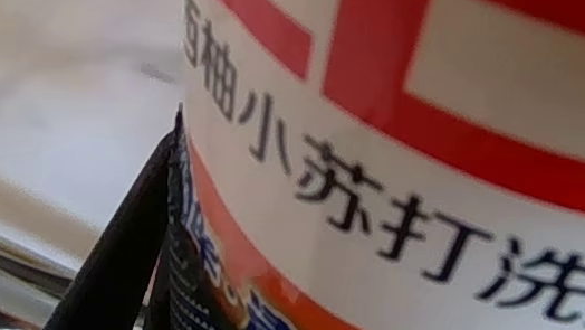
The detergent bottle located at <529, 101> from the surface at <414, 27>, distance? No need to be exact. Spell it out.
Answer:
One centimetre
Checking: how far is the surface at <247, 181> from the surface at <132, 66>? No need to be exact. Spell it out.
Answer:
Forty-six centimetres
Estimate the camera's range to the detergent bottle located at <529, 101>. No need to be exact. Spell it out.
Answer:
Five centimetres
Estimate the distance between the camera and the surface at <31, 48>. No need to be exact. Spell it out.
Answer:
Forty-six centimetres
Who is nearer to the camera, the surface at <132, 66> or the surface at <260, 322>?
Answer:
The surface at <260, 322>
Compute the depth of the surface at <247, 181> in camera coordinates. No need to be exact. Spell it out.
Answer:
Six centimetres
